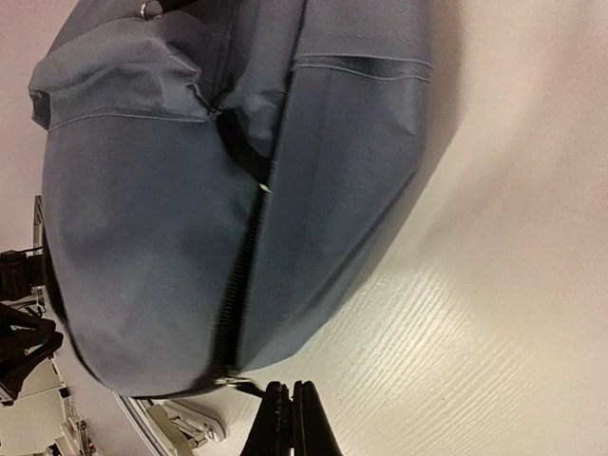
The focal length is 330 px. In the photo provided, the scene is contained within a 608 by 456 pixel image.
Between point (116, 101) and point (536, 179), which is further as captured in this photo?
point (116, 101)

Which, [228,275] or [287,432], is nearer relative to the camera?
[287,432]

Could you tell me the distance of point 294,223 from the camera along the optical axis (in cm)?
15.1

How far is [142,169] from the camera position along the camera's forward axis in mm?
156

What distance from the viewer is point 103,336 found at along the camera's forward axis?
0.555 ft

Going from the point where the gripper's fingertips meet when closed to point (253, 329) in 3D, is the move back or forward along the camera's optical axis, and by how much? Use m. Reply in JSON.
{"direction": "forward", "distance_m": 0.067}

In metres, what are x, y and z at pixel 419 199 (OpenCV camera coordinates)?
(0.065, -0.015, 0.167)

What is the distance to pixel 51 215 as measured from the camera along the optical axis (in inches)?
6.90

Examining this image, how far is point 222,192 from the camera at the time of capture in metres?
0.156

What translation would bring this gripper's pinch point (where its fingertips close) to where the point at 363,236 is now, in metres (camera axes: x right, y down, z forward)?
(0.028, -0.048, 0.054)

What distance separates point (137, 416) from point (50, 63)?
464mm

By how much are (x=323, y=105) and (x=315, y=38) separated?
34mm

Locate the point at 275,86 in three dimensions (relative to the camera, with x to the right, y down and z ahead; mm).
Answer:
(-10, -67, 146)

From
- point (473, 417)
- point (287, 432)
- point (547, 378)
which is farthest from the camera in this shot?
point (473, 417)

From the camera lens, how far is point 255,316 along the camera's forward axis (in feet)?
0.523

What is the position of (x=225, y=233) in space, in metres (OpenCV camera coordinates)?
(-0.035, 0.002, 0.159)

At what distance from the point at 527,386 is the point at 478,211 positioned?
0.335ft

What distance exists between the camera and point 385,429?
0.186 metres

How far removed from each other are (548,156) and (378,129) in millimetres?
88

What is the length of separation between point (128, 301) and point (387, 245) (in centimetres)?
14.7

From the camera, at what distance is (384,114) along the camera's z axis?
13.5 centimetres

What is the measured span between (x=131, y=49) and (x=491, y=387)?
26.7 centimetres

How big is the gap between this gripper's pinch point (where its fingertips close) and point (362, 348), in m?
0.109

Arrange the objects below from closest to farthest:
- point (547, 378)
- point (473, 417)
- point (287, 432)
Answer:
point (287, 432), point (547, 378), point (473, 417)

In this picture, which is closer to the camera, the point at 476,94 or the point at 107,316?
the point at 476,94

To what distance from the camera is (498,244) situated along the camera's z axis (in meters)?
0.144

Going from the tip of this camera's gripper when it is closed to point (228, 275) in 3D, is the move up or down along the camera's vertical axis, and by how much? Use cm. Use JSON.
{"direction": "up", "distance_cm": 2.8}
